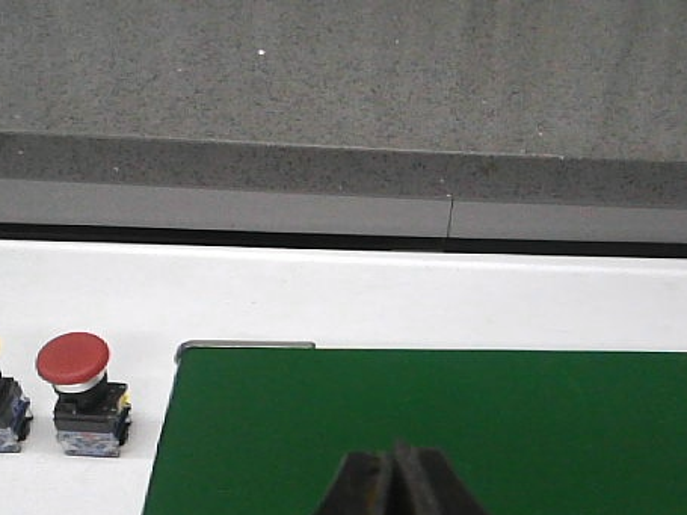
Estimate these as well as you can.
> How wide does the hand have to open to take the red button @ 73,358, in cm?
3.7 centimetres or so.
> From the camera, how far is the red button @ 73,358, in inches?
The red button @ 73,358 sits about 16.2 inches away.
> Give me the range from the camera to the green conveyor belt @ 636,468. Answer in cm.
38.3 centimetres or so.
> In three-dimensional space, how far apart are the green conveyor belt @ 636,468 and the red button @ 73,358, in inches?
Looks like 12.1 inches.
